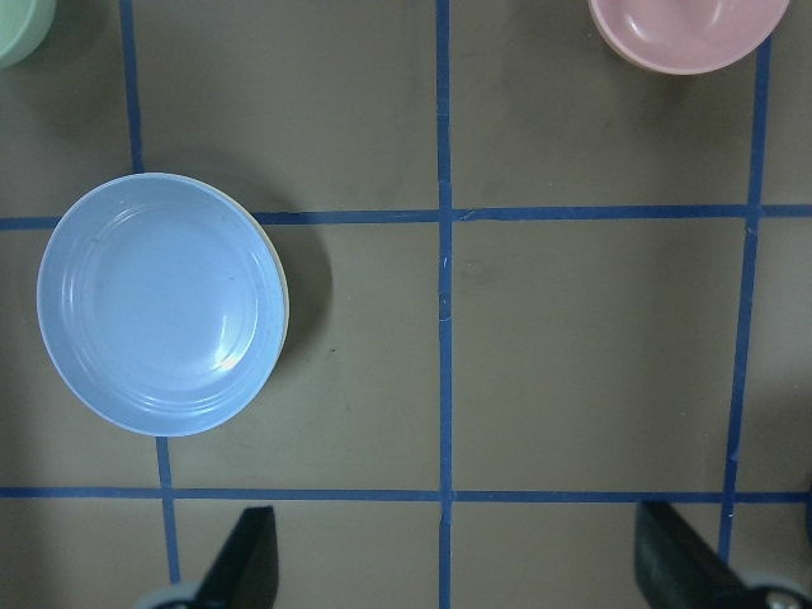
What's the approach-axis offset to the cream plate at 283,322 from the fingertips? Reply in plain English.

The axial distance from the jaws to the cream plate at 283,322 is 29 cm.

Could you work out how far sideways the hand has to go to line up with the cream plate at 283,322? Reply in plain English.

The arm's lateral step to align the jaws with the cream plate at 283,322 is 11 cm to the left.

